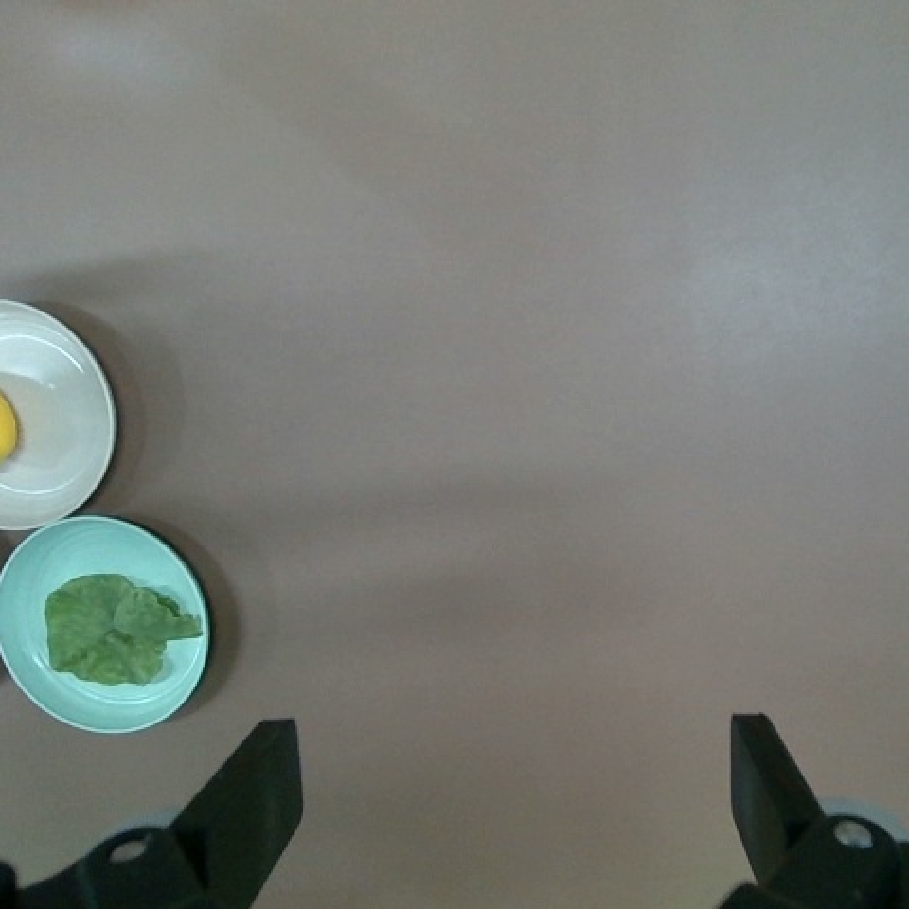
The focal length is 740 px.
**Which way should the camera turn, right or left, for the lettuce to leave the frame before whatever is at the centre of the current view does?
A: left B: right**
B

**Suppose the left side of the image were blacked out. Would the lettuce be hidden?
A: no B: yes**
B

